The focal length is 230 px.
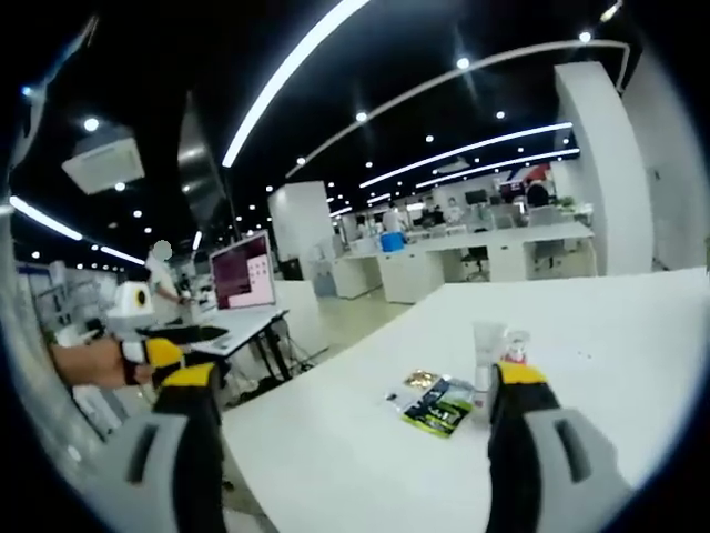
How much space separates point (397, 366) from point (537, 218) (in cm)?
326.7

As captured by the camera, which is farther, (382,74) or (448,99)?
(448,99)

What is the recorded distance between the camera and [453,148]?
14.188 ft

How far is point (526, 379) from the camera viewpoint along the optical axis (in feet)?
0.212

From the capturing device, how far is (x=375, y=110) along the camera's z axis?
2.549 metres

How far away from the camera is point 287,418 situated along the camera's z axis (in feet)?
1.405

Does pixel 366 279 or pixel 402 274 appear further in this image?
pixel 366 279

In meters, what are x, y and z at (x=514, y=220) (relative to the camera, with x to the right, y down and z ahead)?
(2.743, -0.757, 3.289)

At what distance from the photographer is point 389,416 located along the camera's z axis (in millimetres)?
385

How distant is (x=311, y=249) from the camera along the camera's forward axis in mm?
4673

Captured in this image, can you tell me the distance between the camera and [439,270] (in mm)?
2884

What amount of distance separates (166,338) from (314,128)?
3615 mm

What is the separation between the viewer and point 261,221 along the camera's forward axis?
5252 mm

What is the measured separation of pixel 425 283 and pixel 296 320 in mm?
1600

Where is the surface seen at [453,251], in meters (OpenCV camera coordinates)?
(1.392, -0.181, 3.109)

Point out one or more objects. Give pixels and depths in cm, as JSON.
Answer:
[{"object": "bottles", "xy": [487, 360], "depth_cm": 30.1}, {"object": "green packet", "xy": [438, 405], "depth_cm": 37.4}]

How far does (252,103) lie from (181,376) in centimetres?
244.6

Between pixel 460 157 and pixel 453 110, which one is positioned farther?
pixel 460 157
